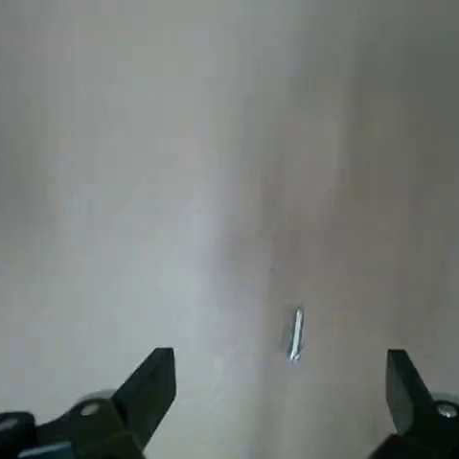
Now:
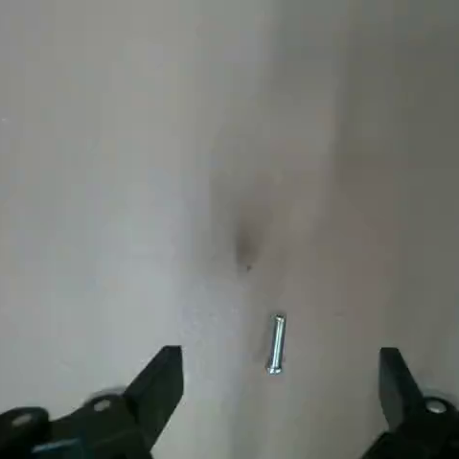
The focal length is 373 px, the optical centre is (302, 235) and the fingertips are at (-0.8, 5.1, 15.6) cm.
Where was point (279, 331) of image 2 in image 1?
[298, 322]
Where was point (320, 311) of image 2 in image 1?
[333, 305]
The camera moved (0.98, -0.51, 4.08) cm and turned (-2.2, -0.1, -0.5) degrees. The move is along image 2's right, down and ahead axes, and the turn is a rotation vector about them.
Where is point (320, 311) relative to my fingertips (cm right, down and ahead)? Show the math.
Same point in image 1: (333, 305)
Lens distortion: small
Corrected for the turn = (333, 305) rotated by (2.2, 0.1, 0.5) degrees = (333, 291)
Disparity in y = 291 − 311 = -20 px
Pixels from centre = 291 − 235 = 56 px
Depth = (focal length × move down − pixels from centre × move ahead) / disparity = (373 × (-0.51) − 56 × 4.08) / (-20) = (-190.23 − 228.48) / (-20) = -418.71 / (-20) = 20.9 cm
Right of the camera = (x − centre x) × depth / focal length = (320 − 302) × 20.9 / 373 = 1.0 cm
Down from the camera = (y − centre y) × depth / focal length = (311 − 235) × 20.9 / 373 = 4.3 cm
Offset = (right, down, depth) − fingertips = (1.0, 4.3, 20.9) − (-0.8, 5.1, 15.6) = (1.8, -0.8, 5.3) cm
Between the fingers? no
